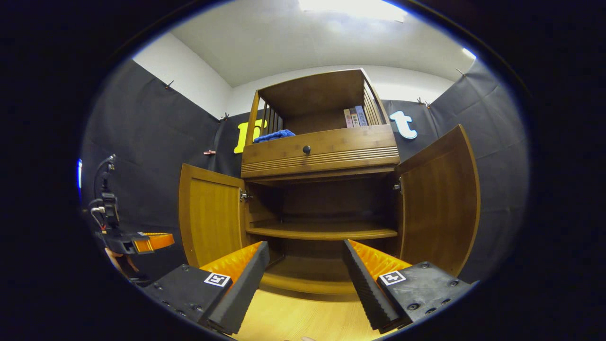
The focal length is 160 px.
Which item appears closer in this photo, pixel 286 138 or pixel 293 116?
pixel 286 138

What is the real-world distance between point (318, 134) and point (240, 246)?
555 mm

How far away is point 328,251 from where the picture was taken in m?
0.751

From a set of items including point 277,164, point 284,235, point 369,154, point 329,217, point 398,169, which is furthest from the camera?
point 329,217

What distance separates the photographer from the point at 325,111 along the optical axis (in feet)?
3.074

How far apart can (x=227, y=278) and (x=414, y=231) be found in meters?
0.399

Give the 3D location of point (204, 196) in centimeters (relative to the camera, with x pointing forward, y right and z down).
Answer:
(38.6, -30.4, 7.8)

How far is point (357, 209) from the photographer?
29.37 inches

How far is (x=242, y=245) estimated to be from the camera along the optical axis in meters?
0.498

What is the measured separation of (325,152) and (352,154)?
88 millimetres

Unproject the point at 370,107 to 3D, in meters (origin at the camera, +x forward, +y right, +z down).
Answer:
(0.664, 0.344, -0.390)

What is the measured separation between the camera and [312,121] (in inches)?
37.89

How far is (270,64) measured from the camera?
5.246 ft

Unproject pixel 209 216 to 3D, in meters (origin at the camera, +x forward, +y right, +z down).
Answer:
(0.390, -0.294, 0.148)

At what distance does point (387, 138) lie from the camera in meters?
0.424

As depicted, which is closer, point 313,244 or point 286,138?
point 286,138

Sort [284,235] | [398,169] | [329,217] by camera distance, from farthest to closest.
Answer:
[329,217], [284,235], [398,169]

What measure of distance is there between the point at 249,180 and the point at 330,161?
322mm

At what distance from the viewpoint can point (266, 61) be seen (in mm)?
1520

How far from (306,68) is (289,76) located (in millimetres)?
278

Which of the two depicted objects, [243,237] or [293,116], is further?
[293,116]

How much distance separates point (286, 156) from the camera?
1.729 feet

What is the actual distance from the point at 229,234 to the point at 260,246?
0.420m
